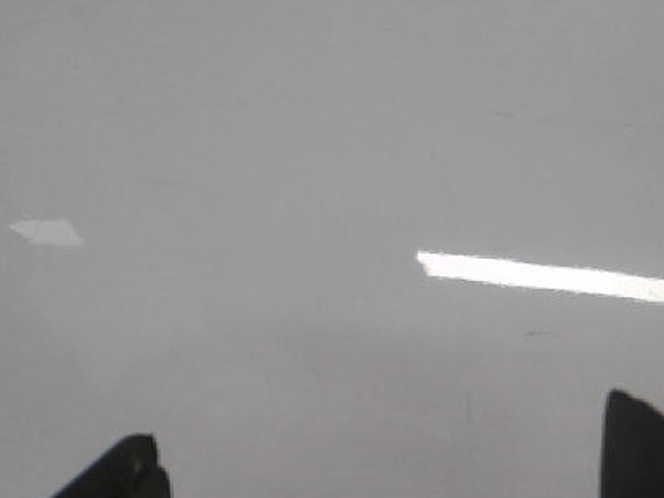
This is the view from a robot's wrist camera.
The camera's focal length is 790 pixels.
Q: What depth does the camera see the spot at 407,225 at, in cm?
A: 37.1 cm
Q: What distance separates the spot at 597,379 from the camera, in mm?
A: 349 mm
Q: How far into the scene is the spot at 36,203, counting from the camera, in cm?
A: 40.4 cm
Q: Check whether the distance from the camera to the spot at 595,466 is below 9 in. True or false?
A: False
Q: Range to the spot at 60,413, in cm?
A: 39.3 cm
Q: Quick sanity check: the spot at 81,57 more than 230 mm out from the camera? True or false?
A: True
